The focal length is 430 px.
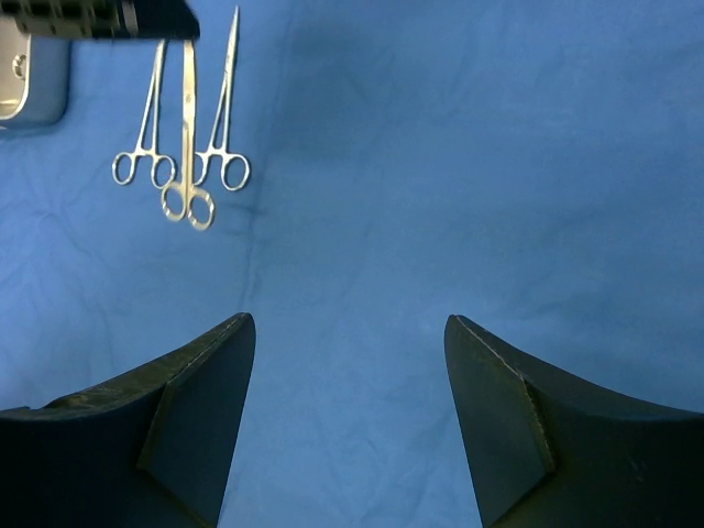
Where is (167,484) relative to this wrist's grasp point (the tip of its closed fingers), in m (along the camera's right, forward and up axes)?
(-0.032, -0.066, -0.024)

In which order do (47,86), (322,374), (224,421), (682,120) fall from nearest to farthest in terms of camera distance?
1. (224,421)
2. (682,120)
3. (322,374)
4. (47,86)

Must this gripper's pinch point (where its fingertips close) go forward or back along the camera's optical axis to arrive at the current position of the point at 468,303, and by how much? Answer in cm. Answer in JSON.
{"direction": "forward", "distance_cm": 14.8}

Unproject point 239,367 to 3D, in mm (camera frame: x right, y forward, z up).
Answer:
(-34, 132, -32)

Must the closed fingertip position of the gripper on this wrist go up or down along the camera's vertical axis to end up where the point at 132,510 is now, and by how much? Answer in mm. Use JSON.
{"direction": "down", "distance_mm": 23}

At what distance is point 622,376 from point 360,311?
174 mm

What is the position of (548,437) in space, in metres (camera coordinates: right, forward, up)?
(0.032, 0.070, -0.028)

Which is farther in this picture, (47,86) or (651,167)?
(47,86)

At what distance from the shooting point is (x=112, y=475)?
65mm

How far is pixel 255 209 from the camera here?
35.9 centimetres

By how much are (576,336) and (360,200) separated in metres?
0.173

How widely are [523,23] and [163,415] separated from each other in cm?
31.8

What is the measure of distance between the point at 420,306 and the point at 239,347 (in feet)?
0.645

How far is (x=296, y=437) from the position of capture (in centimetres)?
34.2

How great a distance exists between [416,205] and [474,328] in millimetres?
196

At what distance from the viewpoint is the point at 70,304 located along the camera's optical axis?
0.435 m

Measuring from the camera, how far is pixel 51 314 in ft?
1.462

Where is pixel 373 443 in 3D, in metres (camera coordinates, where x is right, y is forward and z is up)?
(0.018, 0.320, -0.134)

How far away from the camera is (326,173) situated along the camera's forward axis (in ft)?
1.105

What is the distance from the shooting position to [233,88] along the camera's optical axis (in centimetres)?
36.9

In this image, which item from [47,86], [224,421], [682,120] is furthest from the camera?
[47,86]

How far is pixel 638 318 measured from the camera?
0.855 feet

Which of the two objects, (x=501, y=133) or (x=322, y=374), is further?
(x=322, y=374)

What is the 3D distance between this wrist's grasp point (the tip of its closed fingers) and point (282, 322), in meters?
0.208

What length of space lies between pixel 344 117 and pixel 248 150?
3.50 inches

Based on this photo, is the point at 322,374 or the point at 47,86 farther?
the point at 47,86

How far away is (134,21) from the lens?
0.658 ft
